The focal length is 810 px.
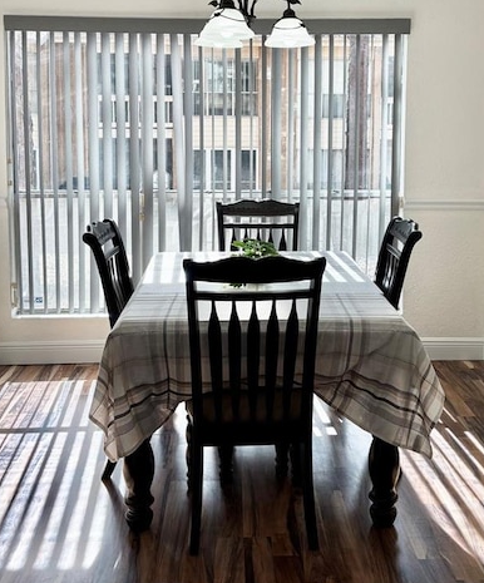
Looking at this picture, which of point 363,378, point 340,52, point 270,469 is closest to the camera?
point 363,378

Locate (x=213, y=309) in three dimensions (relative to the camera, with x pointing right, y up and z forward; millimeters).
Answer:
(-90, -55, 2597)

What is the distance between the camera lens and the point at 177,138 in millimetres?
4921

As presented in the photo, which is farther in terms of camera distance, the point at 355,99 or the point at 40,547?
the point at 355,99

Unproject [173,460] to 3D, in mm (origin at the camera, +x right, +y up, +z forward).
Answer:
(-299, -740, 3612)

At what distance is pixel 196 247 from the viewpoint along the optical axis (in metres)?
5.06

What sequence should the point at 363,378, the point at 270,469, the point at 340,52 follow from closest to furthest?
1. the point at 363,378
2. the point at 270,469
3. the point at 340,52

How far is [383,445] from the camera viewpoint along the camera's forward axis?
117 inches

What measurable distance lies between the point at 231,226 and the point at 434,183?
139cm

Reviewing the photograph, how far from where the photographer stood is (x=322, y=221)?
199 inches

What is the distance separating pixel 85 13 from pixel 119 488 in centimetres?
289

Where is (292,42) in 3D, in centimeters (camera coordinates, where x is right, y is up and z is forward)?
(22, 108, 343)

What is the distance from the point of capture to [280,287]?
3242mm

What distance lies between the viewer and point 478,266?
5.05 m

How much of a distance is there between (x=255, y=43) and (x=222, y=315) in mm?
2467

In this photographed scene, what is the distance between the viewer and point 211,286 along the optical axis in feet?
10.8

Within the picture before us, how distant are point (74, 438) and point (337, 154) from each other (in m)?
2.33

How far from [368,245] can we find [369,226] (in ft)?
0.40

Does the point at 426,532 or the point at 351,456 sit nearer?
the point at 426,532

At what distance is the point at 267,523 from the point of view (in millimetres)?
3045

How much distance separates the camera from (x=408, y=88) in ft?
15.9

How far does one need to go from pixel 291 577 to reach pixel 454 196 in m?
2.98

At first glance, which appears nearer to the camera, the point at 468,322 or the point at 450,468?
the point at 450,468
